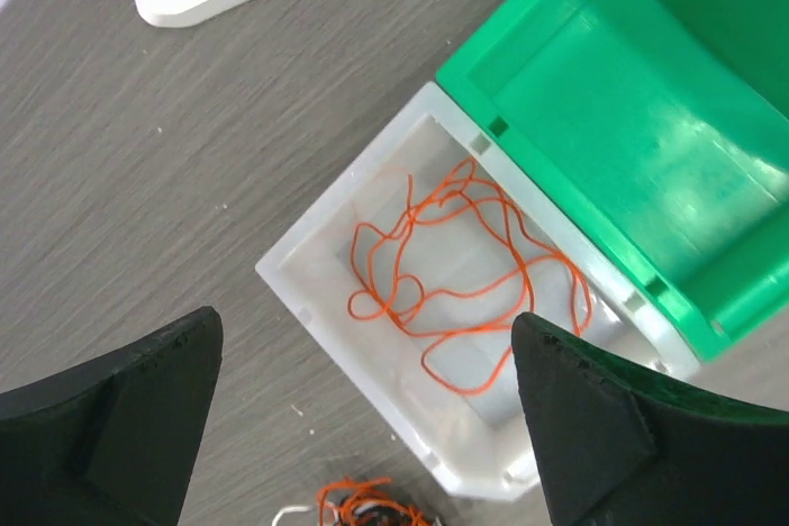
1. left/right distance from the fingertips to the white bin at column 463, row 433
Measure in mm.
50 millimeters to the right
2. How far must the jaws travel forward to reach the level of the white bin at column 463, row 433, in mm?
11 millimeters
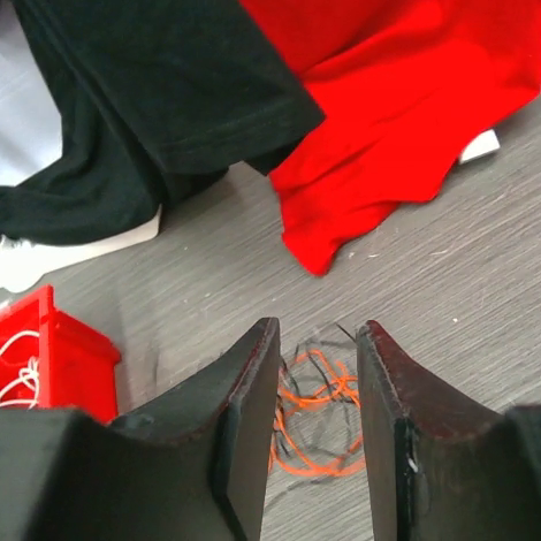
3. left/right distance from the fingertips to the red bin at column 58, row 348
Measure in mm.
184 millimeters to the left
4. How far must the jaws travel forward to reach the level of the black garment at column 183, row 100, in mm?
131 millimeters
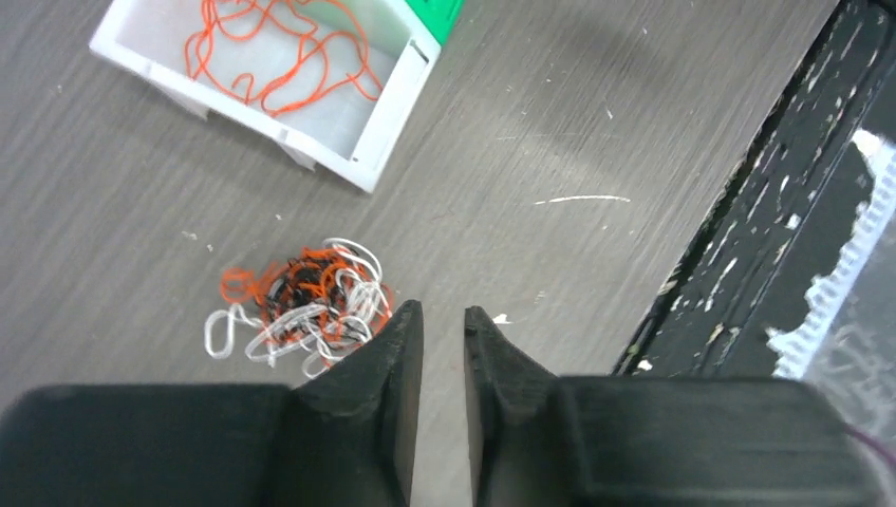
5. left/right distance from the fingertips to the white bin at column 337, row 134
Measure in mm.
83 millimeters to the left
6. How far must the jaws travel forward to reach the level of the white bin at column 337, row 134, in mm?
217 millimeters
